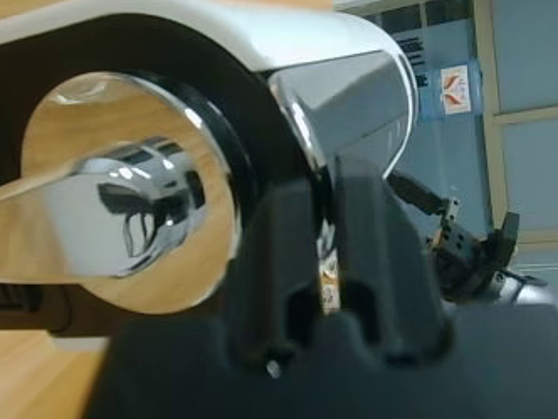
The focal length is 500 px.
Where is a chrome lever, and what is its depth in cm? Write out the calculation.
Position in the image: (96, 214)
Opposite edges: (56, 168), (94, 277)
Span in the image = sqrt((94 - 56)**2 + (277 - 168)**2) = 115 px
Physical span ~ 2.6 cm
Distance = focal length * physical span / span in the image = 500 * 2.6 / 115 = 11.3 cm
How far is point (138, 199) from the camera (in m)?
0.112
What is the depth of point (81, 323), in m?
0.163
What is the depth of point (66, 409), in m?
0.305
